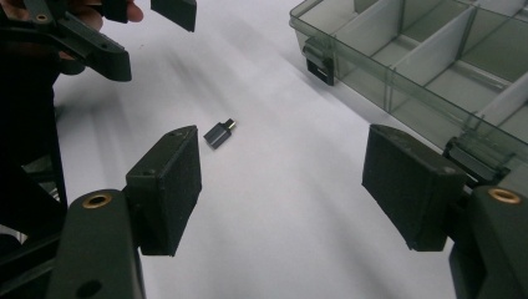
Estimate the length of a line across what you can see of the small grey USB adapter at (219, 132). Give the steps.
Actual span ≈ 2.7 cm
Endpoints: (208, 144), (232, 120)
Apparent span = √((232 − 208)² + (144 − 120)²) = 34 px
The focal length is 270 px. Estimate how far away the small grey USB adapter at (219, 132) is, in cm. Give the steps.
Distance from the camera = focal length × actual span ÷ apparent span = 270 × 2.7 ÷ 34 = 21.4 cm
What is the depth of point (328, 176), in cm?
17.2
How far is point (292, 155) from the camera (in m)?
0.19
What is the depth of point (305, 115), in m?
0.20
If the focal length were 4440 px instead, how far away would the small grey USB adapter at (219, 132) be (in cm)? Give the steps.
Distance from the camera = focal length × actual span ÷ apparent span = 4440 × 2.7 ÷ 34 = 352.6 cm
